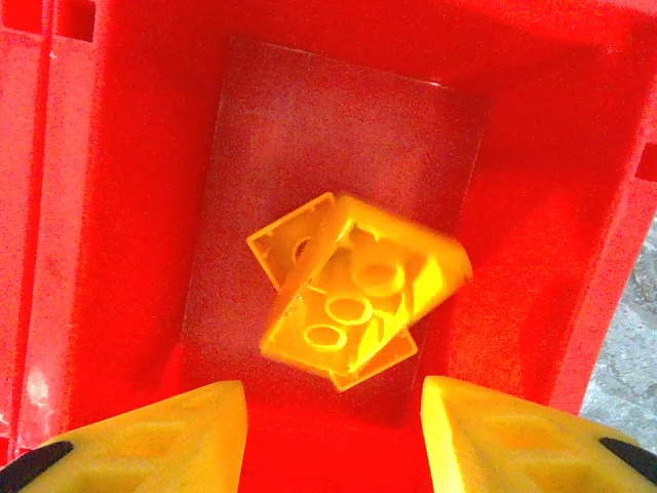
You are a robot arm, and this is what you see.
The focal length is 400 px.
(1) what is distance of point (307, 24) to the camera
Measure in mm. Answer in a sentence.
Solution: From the lens, point (307, 24) is about 110 millimetres away.
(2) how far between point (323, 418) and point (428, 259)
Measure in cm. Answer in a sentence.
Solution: As the crow flies, point (323, 418) to point (428, 259) is 9.1 centimetres.
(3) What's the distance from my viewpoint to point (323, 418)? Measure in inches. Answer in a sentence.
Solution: Point (323, 418) appears at a camera distance of 6.5 inches.
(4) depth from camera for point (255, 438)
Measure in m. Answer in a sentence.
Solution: Point (255, 438) sits 0.150 metres from the camera.
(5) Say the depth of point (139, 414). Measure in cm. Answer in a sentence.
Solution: The range from the camera to point (139, 414) is 7.3 centimetres.
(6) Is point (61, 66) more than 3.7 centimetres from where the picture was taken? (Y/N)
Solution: Y
